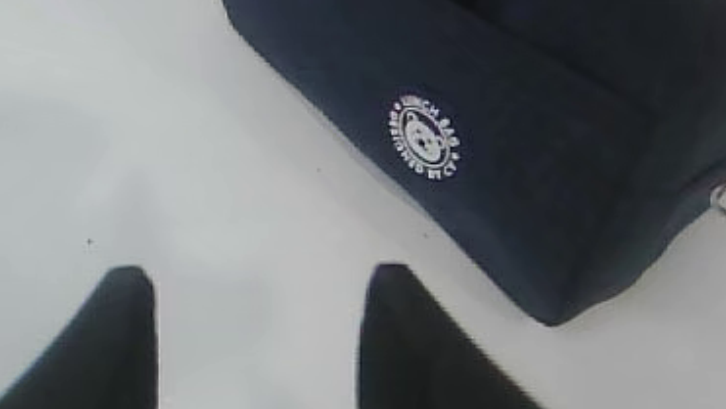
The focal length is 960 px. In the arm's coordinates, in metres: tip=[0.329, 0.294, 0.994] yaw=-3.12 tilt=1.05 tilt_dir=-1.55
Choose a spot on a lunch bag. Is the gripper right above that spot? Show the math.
Lunch bag: at (535, 16)
Going straight down, the gripper lands: below the picture
Gap right in the picture ≈ 0.090 m
Gap up in the picture ≈ 0.160 m
Picture right, in the arm's axes = (cos(yaw), sin(yaw)) = (cos(-3.12), sin(-3.12)) = (-1.000, -0.022)
Picture up, in the arm's axes = (-sin(yaw), cos(yaw)) = (0.022, -1.000)
Move = gap right × picture right + gap up × picture up = 0.090 × (-1.000, -0.022) + 0.160 × (0.022, -1.000) = (-0.086, -0.162) m
Goal = tip + move = (0.329, 0.294) + (-0.086, -0.162) = (0.243, 0.132) m
Distance to move = √((-0.086)² + (-0.162)²) = 0.183 m
Lined up (within 0.02 m)? 0.183 ≥ 0.02, so no
